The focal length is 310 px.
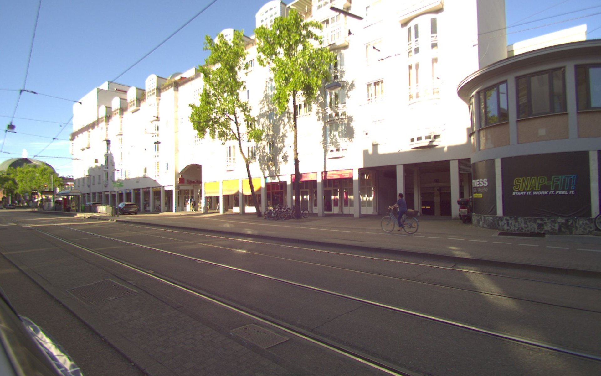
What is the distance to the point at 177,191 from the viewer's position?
40.3 m

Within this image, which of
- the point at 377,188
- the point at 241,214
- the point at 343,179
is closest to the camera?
the point at 377,188

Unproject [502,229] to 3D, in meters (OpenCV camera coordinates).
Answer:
(8.37, 1.67, 12.64)

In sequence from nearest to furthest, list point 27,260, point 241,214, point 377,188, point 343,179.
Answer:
1. point 27,260
2. point 377,188
3. point 343,179
4. point 241,214

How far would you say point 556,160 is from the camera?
11478 mm

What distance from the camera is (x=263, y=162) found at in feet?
95.3

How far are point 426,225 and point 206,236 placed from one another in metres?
10.5

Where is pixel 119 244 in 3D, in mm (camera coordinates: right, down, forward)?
(-6500, 2062, 11522)

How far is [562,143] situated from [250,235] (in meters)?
12.0

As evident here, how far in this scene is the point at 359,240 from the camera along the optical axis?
33.2 feet

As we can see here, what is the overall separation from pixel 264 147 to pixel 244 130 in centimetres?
340

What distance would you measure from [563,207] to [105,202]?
212 feet

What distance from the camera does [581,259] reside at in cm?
676

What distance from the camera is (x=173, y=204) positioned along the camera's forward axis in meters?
40.1

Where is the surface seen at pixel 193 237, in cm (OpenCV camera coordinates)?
(-442, 210, 1346)

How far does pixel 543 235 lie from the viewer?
10.9 m

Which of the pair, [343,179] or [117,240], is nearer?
[117,240]

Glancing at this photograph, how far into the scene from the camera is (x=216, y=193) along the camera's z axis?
3392 cm

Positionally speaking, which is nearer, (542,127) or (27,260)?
(27,260)

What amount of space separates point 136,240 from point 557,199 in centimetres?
1618

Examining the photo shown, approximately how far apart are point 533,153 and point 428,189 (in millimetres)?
14835

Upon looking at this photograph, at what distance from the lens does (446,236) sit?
37.0ft

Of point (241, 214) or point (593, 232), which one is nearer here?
point (593, 232)
